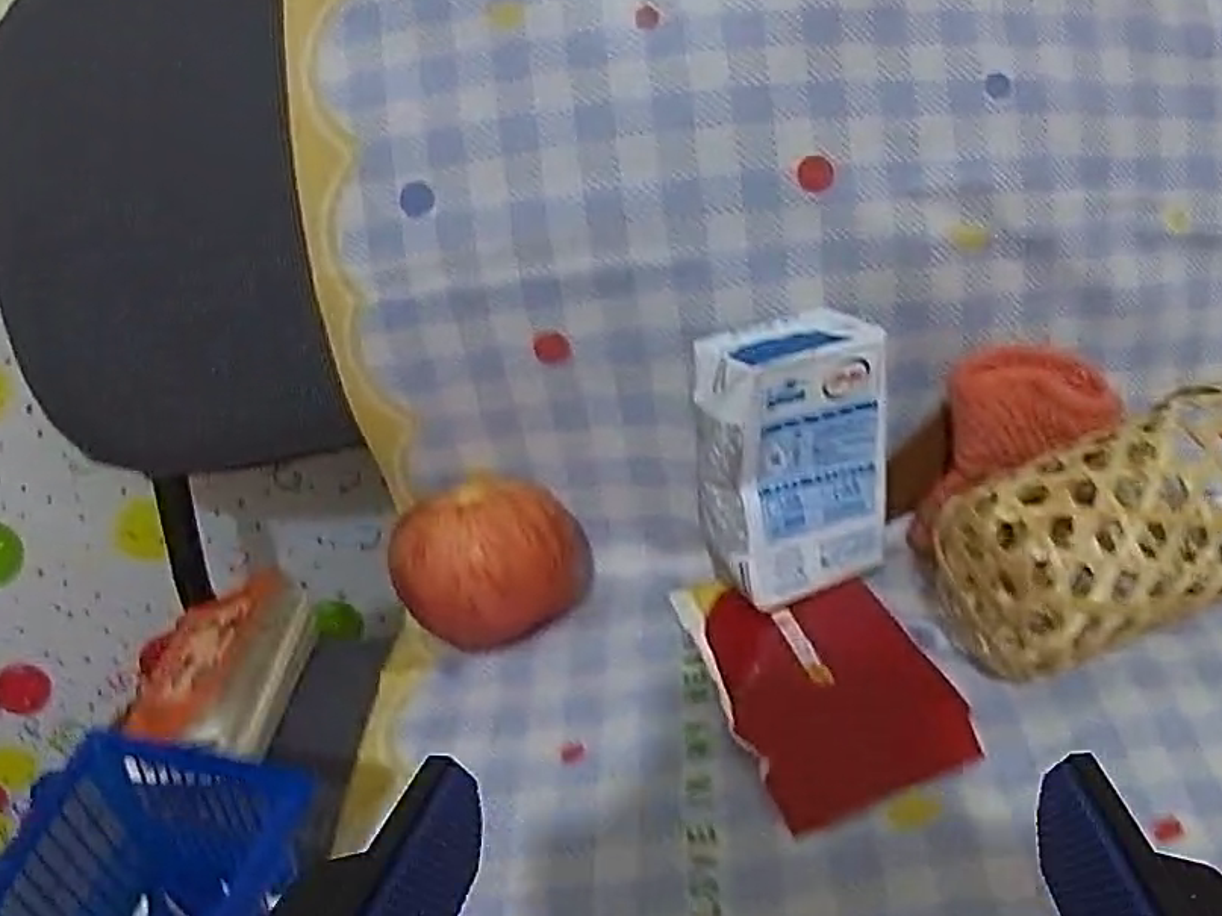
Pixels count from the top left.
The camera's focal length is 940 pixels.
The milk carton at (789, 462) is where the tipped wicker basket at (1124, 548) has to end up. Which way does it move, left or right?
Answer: left
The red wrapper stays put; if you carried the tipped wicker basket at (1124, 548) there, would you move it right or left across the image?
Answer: left
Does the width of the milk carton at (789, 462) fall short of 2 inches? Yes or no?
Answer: no
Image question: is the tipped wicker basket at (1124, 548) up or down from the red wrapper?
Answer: up
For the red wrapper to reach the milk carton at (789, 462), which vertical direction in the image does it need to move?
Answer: up
